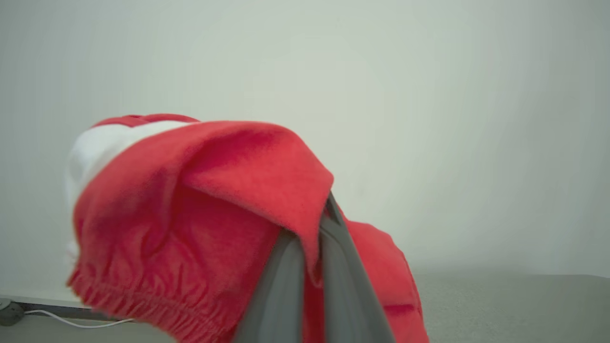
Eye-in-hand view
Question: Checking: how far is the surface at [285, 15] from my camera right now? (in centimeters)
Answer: approximately 46.0 centimeters

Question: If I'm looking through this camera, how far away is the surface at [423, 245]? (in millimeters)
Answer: approximately 653 millimeters

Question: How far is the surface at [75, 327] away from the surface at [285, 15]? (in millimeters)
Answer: approximately 888 millimeters

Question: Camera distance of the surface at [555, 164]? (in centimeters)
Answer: approximately 62.9 centimeters

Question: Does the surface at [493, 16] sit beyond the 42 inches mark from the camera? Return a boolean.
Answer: false

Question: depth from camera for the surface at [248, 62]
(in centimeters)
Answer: approximately 47.9 centimeters

